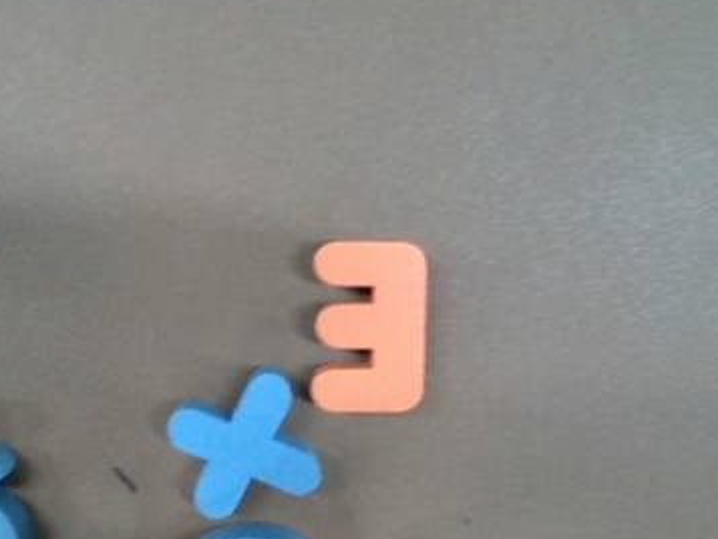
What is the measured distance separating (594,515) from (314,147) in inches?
3.59

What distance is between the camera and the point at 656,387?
0.511 ft

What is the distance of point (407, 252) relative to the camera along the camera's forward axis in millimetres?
143

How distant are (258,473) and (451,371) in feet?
0.138

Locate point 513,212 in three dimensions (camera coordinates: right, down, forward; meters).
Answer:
(0.029, -0.011, 0.152)

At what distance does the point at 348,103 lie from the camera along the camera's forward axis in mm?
149

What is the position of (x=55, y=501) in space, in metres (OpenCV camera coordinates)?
(-0.060, 0.046, 0.147)

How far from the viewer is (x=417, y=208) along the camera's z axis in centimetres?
15.1

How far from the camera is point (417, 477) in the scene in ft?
0.501

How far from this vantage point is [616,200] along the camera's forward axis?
0.504 ft

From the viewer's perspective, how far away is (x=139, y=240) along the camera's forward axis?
0.481 feet

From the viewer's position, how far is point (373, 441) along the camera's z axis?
152 mm

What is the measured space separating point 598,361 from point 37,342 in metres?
0.109

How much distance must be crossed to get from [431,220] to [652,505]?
0.238 ft

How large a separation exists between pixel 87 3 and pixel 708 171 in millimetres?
121

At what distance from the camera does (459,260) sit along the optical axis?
15.2 cm

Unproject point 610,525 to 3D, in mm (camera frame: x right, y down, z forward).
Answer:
(50, 52, 156)

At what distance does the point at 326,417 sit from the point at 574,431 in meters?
0.049
